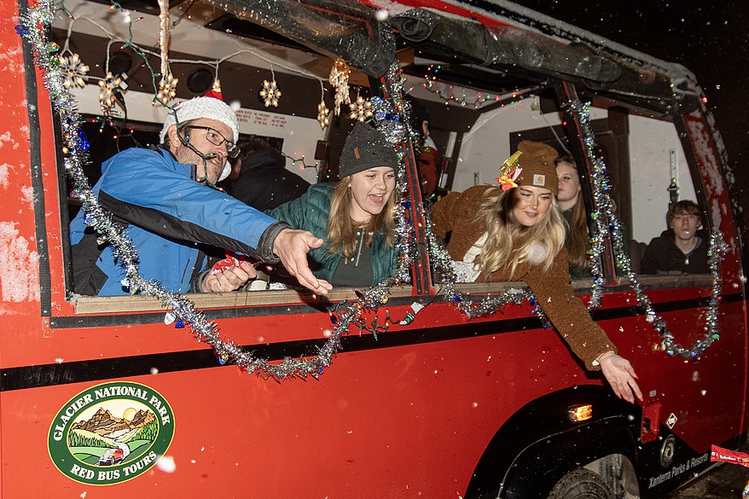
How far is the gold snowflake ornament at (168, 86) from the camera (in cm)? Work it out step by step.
Edge pixels: (169, 71), (162, 104)
Actual span ≈ 18.2 cm
Span in the image = √((169 - 162)² + (104 - 71)²) = 34 px
Focal length ≈ 650 px
Depth = focal length · actual span / span in the image = 650 · 18.2 / 34 = 347.9 cm
